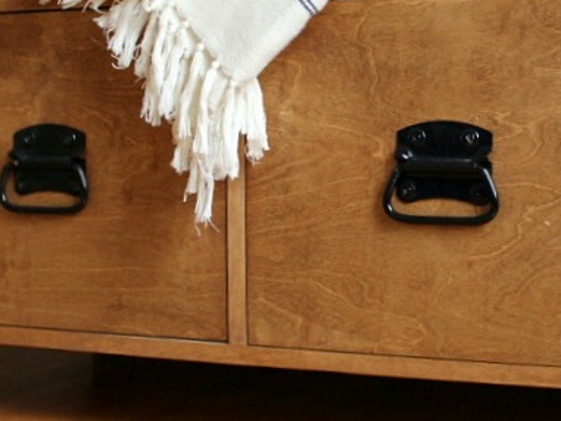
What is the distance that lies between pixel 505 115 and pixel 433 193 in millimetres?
102

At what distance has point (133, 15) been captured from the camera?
1.18 m

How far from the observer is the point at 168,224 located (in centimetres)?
124

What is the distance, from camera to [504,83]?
1.08 metres

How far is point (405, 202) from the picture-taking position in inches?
44.3

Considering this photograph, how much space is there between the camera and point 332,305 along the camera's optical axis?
1.17 meters

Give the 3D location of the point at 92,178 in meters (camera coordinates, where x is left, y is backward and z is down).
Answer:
(0.20, -1.28, -0.03)

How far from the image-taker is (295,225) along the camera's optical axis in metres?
1.18

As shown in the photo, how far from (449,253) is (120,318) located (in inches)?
14.9

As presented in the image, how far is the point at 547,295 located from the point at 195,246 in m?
0.37

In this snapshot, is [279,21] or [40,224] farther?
[40,224]

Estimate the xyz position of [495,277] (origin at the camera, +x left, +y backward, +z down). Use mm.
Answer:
(-201, -1095, 63)

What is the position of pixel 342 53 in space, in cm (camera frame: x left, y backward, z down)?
(-6, -114, -15)

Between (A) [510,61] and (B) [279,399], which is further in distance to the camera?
(B) [279,399]

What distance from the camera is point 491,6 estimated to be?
1073 mm

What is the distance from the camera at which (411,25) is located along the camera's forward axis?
3.63 feet

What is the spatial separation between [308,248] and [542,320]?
0.80ft

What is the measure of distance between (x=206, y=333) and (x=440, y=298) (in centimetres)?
26

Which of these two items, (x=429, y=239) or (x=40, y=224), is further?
(x=40, y=224)

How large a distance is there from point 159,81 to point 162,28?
5 cm

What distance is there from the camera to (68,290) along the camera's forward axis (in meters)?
1.31
